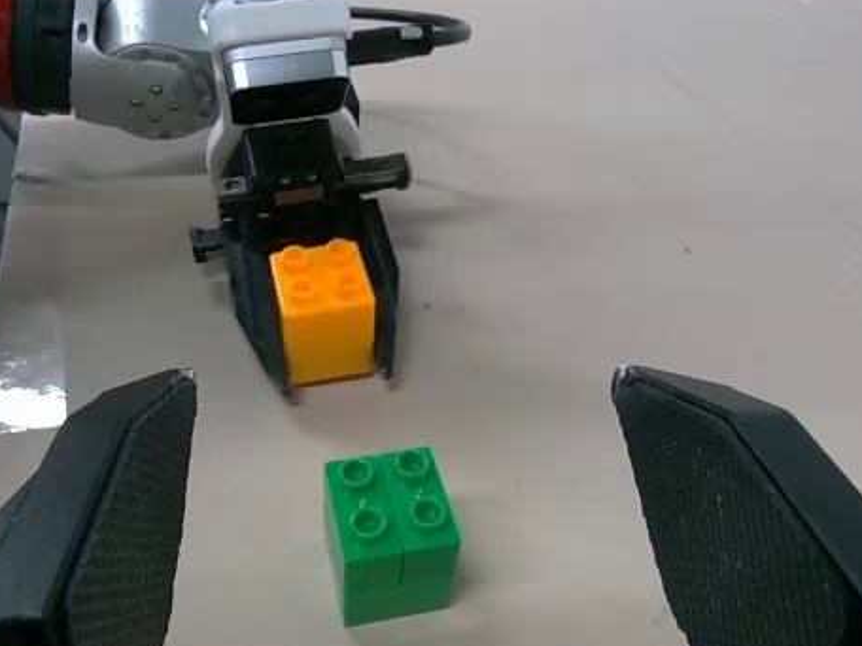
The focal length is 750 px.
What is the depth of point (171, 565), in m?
0.088
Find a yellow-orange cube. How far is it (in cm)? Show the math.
Location: (326, 291)
Edges: (317, 247), (338, 376)
Size in pixels = sqrt((338 - 317)^2 + (376 - 247)^2) = 131 px
Real size ≈ 4.6 cm
Distance = focal length * real size / size in pixels = 750 * 4.6 / 131 = 26.3 cm
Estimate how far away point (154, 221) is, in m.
0.346
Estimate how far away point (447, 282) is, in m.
0.313
